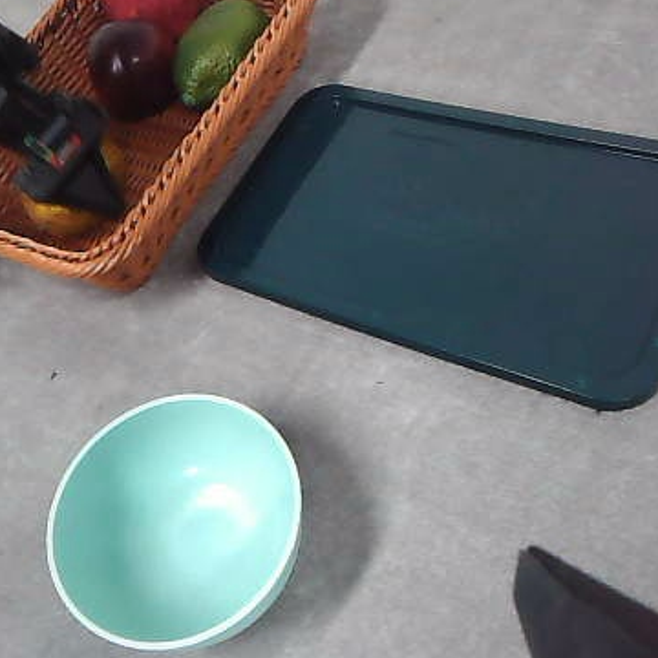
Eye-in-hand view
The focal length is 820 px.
How long is the green fruit near (216, 42) in actual size in mm? Tell me briefly.
Answer:
Roughly 73mm.
